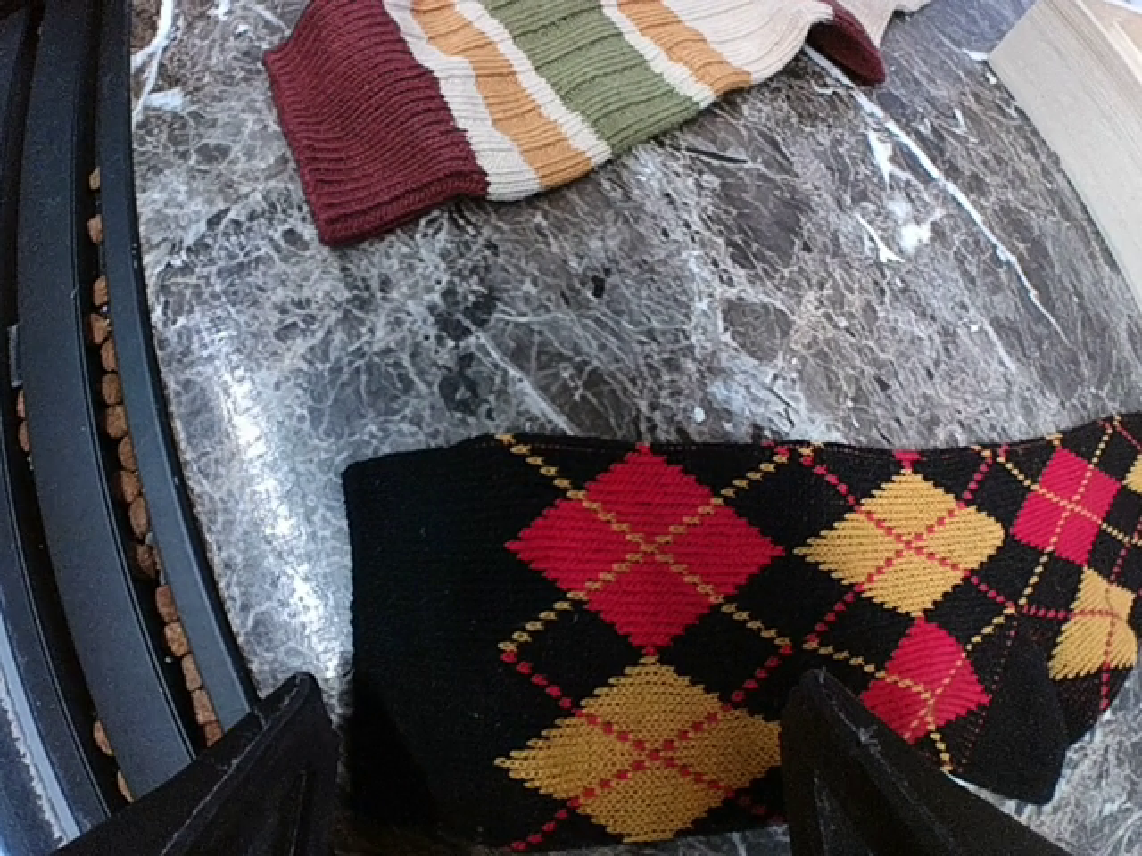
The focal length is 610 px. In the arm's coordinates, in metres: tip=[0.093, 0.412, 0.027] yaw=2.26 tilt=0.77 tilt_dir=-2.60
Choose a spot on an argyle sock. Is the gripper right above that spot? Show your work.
Argyle sock: at (593, 619)
Where the gripper would land: (552, 729)
Offset right in the image ≈ 0.007 m
Offset up in the image ≈ 0.020 m
Image right, in the arm's axes = (cos(yaw), sin(yaw)) = (cos(2.26), sin(2.26)) = (-0.636, 0.772)
Image up, in the arm's axes = (-sin(yaw), cos(yaw)) = (-0.772, -0.636)
Move = offset right × image right + offset up × image up = 0.007 × (-0.636, 0.772) + 0.020 × (-0.772, -0.636) = (-0.020, -0.007) m
New position = tip + move = (0.093, 0.412) + (-0.020, -0.007) = (0.073, 0.405) m
Length of the move = √((-0.020)² + (-0.007)²) = 0.021 m
Lined up (within 0.02 m)? 0.021 ≥ 0.02, so no
